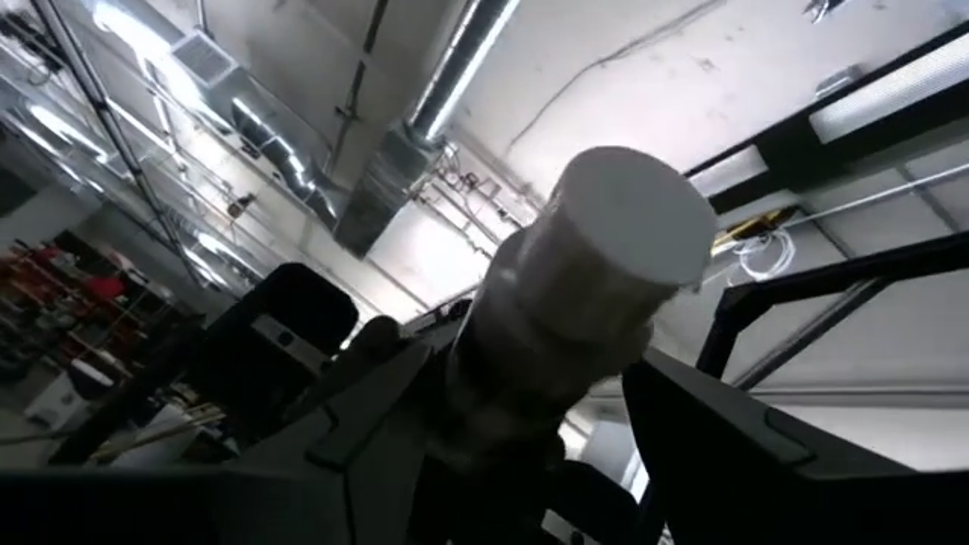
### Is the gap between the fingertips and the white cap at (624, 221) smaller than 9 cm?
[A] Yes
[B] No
A

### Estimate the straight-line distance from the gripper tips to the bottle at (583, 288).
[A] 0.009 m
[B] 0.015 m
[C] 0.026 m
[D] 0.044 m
D

